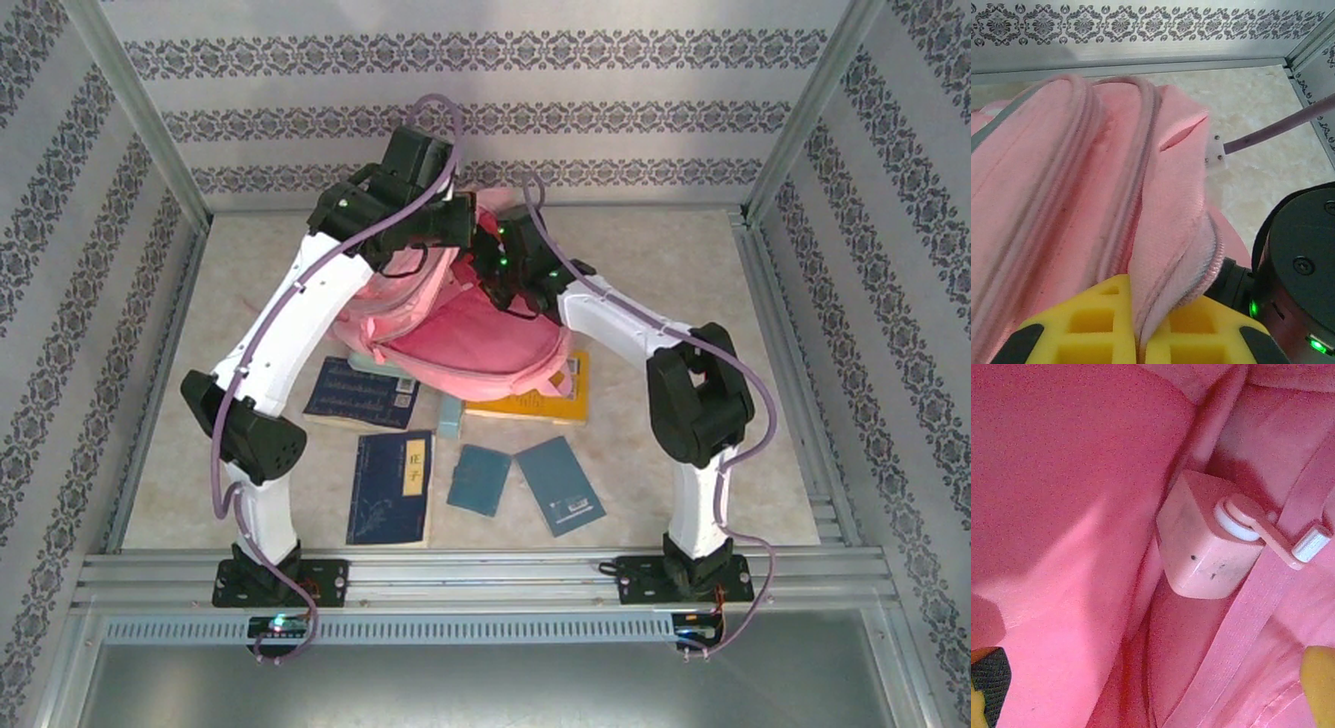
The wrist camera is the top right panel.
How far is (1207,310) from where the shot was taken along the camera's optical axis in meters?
0.071

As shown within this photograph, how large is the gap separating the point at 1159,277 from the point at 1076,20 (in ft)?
1.529

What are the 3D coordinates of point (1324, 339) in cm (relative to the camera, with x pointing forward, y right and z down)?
(8.7, 4.9, 4.5)

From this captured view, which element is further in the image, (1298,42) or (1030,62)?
(1298,42)

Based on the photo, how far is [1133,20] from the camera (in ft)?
1.551

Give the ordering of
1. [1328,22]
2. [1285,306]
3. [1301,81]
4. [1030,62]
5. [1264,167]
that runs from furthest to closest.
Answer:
[1301,81] → [1328,22] → [1264,167] → [1030,62] → [1285,306]

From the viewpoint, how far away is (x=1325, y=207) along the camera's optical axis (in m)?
0.109

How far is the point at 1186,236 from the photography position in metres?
0.068

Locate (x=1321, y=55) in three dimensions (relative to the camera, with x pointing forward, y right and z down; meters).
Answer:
(0.682, 0.376, -0.285)

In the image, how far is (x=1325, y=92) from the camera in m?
0.689

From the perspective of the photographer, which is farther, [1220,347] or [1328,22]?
[1328,22]

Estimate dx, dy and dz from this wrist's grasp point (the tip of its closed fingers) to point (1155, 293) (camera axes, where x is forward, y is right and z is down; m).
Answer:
(-0.028, 0.004, -0.011)

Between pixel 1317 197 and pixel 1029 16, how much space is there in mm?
438

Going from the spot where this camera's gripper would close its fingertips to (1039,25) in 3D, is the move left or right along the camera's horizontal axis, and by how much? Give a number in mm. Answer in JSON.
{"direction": "left", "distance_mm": 160}

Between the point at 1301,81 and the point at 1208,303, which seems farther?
the point at 1301,81

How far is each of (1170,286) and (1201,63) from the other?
61.0 centimetres

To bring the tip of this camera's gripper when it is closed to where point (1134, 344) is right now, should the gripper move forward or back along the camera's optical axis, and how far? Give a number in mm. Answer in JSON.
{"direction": "back", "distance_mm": 36}

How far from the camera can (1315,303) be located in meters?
0.088

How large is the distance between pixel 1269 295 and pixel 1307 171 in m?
0.556

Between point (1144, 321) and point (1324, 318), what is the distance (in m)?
0.055

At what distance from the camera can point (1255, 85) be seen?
62.8 cm

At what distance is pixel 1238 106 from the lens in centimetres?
59.2

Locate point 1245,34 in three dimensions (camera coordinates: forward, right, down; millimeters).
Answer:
(597, 183, -292)

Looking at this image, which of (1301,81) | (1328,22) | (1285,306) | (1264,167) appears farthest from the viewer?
(1301,81)

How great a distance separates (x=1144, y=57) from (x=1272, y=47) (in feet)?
1.011

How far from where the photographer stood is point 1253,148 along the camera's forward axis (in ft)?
1.857

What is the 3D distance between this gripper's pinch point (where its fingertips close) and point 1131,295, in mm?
22
